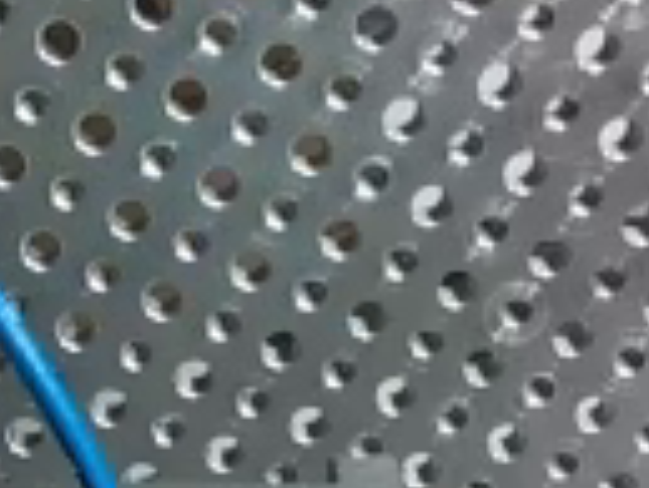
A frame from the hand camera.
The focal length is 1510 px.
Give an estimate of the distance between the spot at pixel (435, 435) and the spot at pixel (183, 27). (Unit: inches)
~4.2 inches
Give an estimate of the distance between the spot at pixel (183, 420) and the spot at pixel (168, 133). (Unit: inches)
~2.6 inches
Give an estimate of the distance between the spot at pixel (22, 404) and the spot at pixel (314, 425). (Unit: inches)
~2.6 inches
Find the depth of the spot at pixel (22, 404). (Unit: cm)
~32.7 centimetres
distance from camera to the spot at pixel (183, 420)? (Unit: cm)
~33.3 centimetres
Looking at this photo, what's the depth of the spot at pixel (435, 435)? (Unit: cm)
~34.2 centimetres
